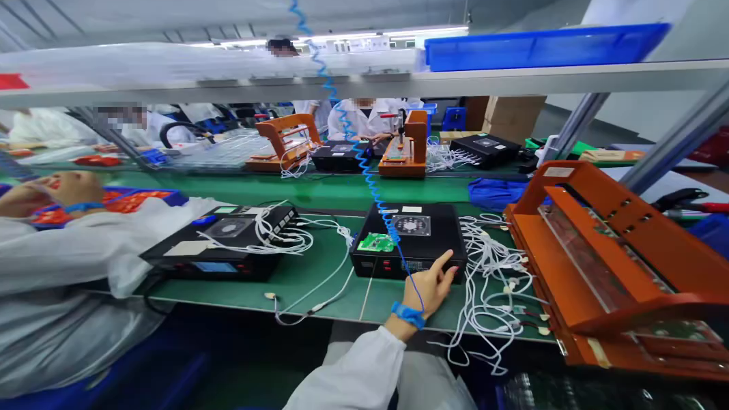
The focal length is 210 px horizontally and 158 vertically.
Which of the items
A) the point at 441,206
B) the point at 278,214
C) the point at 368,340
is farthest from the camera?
the point at 278,214

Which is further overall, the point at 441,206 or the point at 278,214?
the point at 278,214

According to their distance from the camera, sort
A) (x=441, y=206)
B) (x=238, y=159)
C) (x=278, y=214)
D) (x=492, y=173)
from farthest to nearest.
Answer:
(x=238, y=159) > (x=492, y=173) > (x=278, y=214) > (x=441, y=206)

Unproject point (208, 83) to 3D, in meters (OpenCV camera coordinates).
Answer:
(-0.331, -0.348, 0.492)

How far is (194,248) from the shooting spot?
0.549 meters

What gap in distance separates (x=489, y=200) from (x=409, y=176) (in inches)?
14.38

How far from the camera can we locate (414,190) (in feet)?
3.352

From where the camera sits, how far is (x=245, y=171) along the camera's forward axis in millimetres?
1181

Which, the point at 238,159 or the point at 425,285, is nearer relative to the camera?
the point at 425,285

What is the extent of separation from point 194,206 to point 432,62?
83.8 centimetres

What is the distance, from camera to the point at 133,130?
5.652 feet

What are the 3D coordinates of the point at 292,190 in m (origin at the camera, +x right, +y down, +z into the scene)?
(-0.395, -0.113, 1.278)

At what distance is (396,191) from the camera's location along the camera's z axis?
3.549 ft

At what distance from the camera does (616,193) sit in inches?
11.44

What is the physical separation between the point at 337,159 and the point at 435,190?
49.8cm

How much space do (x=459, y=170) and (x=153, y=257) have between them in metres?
1.062

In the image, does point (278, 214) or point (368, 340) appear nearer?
point (368, 340)

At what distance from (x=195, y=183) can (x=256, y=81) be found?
47.27 inches

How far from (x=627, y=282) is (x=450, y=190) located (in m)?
0.742

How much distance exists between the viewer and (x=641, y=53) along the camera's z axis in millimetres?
251

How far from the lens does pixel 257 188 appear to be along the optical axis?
1.265 metres

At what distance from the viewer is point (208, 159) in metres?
1.240

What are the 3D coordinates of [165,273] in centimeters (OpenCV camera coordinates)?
(-48.2, 21.8, 62.1)
